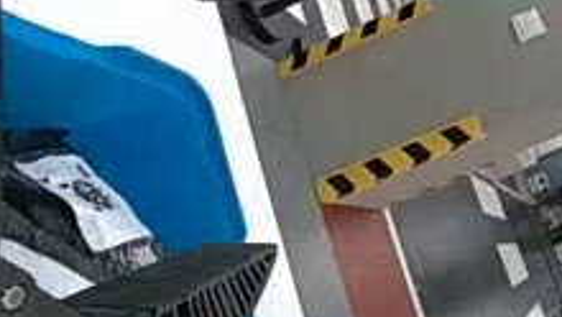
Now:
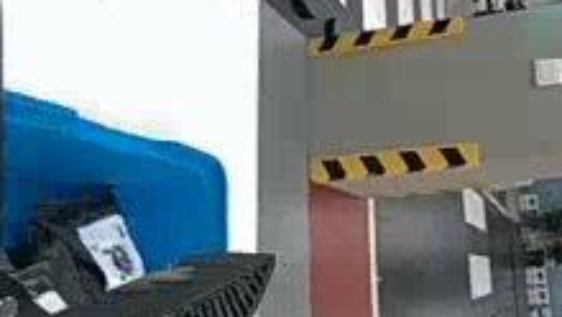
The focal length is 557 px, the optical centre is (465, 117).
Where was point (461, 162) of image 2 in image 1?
[465, 138]
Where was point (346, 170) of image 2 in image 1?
[353, 181]
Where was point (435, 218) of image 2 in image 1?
[453, 216]
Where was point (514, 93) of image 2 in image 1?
[499, 55]
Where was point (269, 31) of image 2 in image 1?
[236, 61]
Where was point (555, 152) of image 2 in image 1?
[557, 101]
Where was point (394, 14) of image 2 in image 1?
[357, 23]
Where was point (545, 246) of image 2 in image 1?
out of view
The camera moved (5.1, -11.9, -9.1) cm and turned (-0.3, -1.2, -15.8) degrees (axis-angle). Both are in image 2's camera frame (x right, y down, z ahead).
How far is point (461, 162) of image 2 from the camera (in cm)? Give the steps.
Match in image 1: (465, 138)
Lens distortion: small
Without the rotation = (465, 138) rotated by (0.3, 1.2, 15.8) degrees = (471, 136)
Parallax in y = 136 - 162 = -26 px
Pixels from centre = 136 - 117 = 19 px
Depth = (focal length × move down - pixels from centre × move ahead) / parallax = (557 × (-11.9) - 19 × (-9.1)) / (-26) = (-6628.3 - (-172.9)) / (-26) = -6455.4 / (-26) = 248.3 cm
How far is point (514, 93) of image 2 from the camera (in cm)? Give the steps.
Match in image 1: (499, 55)
Lens distortion: small
Without the rotation = (499, 55) rotated by (0.3, 1.2, 15.8) degrees = (527, 65)
Parallax in y = 65 - 93 = -28 px
Pixels from centre = 65 - 117 = -52 px
Depth = (focal length × move down - pixels from centre × move ahead) / parallax = (557 × (-11.9) - (-52) × (-9.1)) / (-28) = (-6628.3 - 473.2) / (-28) = -7101.5 / (-28) = 253.6 cm
